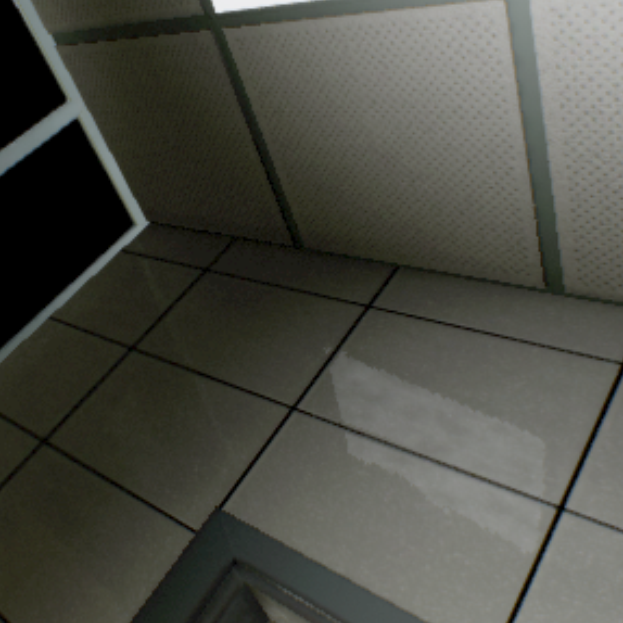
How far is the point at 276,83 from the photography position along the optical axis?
2273 millimetres

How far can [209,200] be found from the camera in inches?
117

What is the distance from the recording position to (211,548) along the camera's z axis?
1.94 metres

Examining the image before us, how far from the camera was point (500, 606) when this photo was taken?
1.67 meters

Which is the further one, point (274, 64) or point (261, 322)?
point (261, 322)

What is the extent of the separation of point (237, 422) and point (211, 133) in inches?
44.1

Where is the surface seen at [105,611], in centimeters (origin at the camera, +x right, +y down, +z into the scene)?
(-58, 82, 191)

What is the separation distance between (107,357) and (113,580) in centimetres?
98

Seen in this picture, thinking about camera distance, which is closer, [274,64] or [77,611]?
[77,611]

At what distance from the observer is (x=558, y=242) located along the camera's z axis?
214 centimetres

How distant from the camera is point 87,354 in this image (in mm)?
2771

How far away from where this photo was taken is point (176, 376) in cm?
253

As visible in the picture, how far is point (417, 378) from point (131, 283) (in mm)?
1462

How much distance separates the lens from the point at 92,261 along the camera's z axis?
10.6ft

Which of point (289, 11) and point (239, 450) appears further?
point (239, 450)

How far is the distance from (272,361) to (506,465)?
86 cm

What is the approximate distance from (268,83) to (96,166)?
1206mm

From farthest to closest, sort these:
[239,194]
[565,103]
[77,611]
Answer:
[239,194], [77,611], [565,103]

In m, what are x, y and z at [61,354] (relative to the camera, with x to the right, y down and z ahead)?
(-1.06, 0.18, 2.82)

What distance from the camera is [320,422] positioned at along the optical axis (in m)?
2.19

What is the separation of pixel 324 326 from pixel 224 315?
436 millimetres

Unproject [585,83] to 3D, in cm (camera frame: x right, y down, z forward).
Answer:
(65, -56, 175)

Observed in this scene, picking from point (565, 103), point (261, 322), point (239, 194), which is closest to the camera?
point (565, 103)
